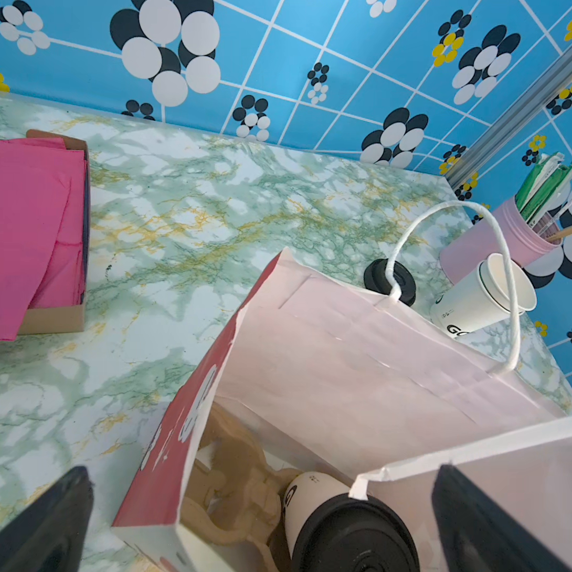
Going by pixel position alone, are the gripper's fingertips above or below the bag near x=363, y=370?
In the photo, the gripper's fingertips are below the bag near x=363, y=370.
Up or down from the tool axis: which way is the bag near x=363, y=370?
You'd move down.
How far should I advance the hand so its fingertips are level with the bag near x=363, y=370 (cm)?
11.7 centimeters in the pointing direction.
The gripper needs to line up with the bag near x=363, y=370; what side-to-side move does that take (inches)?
From here, 2.7 inches right.
